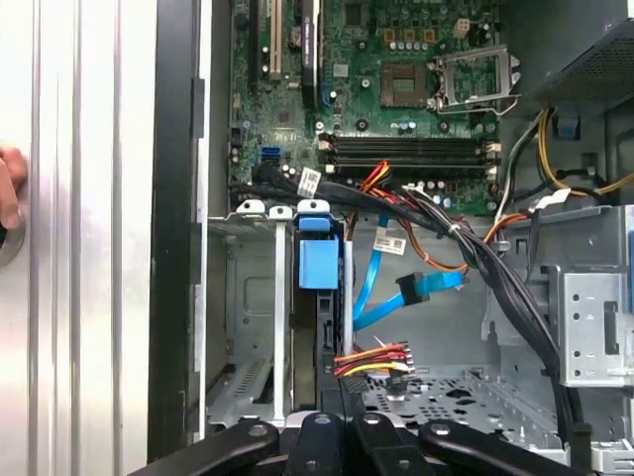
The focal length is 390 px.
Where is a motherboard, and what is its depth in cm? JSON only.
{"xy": [342, 88], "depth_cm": 36.1}
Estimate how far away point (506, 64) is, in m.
0.336
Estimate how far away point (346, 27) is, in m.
0.363
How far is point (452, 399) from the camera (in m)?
0.309
